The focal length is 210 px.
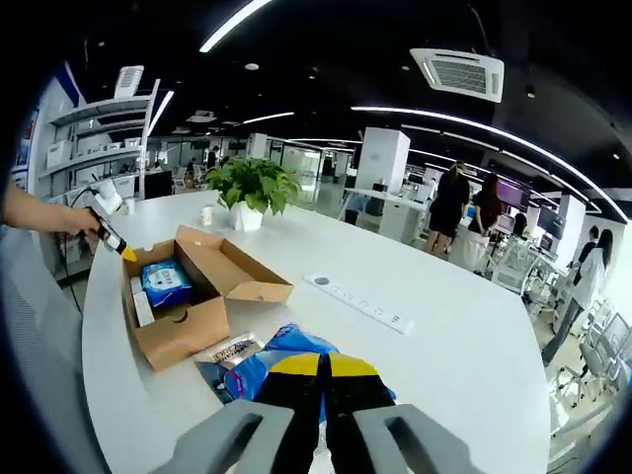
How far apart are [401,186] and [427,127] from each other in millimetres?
1909

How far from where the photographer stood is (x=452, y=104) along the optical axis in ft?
7.757

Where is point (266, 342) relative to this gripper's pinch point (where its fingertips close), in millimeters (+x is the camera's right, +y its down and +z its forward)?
(-112, 97, 202)

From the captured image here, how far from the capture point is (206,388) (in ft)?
0.710

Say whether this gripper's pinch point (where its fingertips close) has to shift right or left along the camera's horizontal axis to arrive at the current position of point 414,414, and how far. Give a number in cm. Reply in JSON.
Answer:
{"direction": "right", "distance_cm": 2.0}

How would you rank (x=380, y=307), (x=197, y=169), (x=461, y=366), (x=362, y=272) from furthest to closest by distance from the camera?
(x=197, y=169) > (x=362, y=272) > (x=380, y=307) > (x=461, y=366)

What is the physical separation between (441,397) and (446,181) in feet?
9.089

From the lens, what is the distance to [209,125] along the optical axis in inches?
190.98

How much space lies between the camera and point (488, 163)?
14.041 ft

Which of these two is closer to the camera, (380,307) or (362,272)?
(380,307)

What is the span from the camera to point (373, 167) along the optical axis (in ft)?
17.469

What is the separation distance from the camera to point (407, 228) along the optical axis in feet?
10.333

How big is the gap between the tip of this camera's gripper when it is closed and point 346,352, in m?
0.242

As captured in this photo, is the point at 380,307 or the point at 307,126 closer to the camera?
the point at 380,307

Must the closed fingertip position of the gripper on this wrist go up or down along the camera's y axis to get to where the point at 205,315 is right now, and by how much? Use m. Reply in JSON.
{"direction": "down", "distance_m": 0.035}

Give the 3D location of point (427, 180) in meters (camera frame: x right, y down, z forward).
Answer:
(3.108, -2.242, 5.484)

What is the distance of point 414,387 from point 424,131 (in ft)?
19.958

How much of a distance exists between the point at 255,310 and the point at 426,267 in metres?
0.658

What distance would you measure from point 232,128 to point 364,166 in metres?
4.336

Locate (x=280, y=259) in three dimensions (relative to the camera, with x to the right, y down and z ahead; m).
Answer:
(-0.133, 0.015, 0.633)

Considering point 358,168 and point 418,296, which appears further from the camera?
point 358,168

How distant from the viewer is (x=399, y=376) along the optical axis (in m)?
0.292

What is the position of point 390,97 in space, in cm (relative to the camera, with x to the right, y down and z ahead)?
(124.8, -295.9, 296.2)

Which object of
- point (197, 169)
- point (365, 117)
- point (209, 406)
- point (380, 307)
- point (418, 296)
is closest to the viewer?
point (209, 406)

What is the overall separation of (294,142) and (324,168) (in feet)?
3.993

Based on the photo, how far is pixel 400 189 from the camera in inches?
211.79

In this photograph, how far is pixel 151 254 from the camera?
1.259 feet
